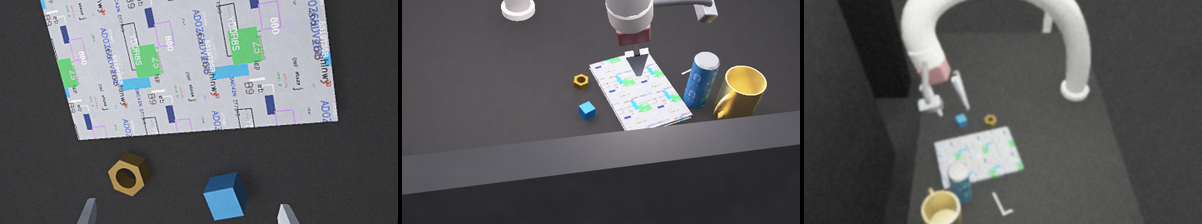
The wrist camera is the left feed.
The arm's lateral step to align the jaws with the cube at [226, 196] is 3.8 centimeters right.
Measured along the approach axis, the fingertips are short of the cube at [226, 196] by 11.4 centimeters.
